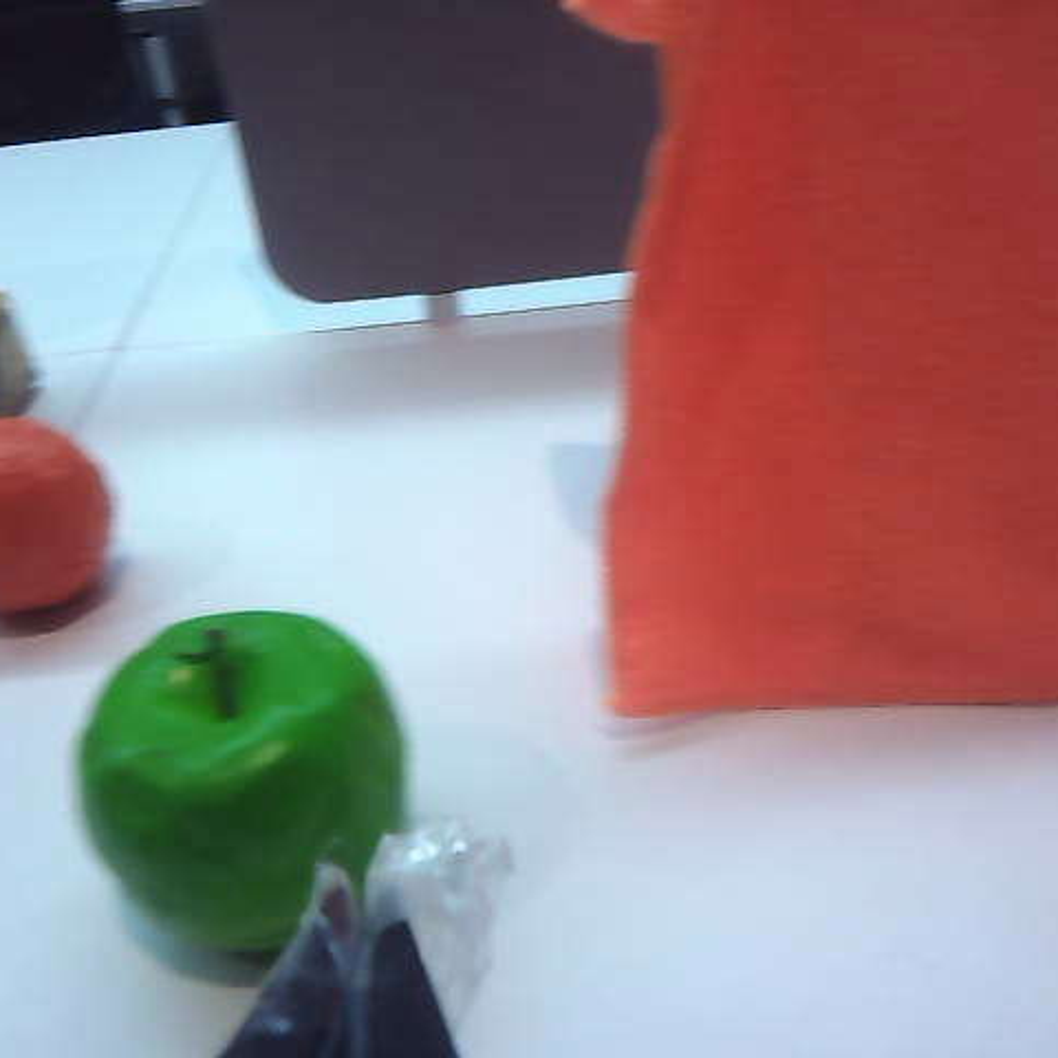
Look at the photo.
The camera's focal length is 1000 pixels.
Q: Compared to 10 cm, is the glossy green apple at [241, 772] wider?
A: nope
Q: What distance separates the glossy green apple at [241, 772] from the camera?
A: 0.216 m
